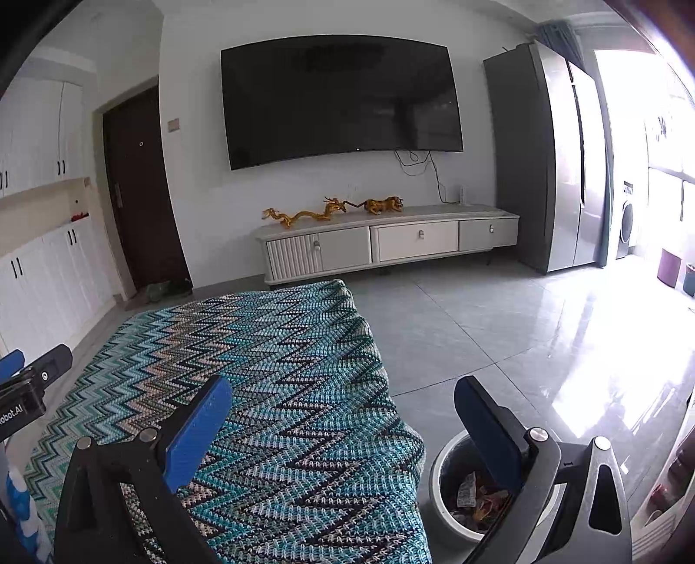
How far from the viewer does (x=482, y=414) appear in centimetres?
8.0

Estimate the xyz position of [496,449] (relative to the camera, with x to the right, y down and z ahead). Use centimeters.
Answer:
(5.0, 4.8, 6.7)

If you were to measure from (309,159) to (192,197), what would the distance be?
79.5 centimetres

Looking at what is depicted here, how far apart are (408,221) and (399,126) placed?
0.671m

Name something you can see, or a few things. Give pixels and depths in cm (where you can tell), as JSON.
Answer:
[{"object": "bin", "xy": [439, 477], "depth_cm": 35.4}, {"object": "refrigerator", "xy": [564, 165]}, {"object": "floor tiles", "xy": [542, 329], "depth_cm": 104.4}]

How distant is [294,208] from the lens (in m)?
1.602

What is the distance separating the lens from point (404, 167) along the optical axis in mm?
1628

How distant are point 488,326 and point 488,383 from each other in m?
0.377

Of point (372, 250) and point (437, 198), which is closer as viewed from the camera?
point (372, 250)

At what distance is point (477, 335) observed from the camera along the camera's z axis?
1.089 metres

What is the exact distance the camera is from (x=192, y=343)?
0.407 meters

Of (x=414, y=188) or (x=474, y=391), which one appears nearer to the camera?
(x=474, y=391)

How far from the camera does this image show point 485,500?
414 mm

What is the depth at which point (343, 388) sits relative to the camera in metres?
0.296

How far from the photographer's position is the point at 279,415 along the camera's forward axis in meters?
0.268

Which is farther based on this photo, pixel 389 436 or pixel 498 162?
pixel 498 162

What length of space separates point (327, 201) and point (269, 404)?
4.850 feet

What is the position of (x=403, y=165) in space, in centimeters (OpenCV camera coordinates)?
(40.9, -93.1, 161.8)
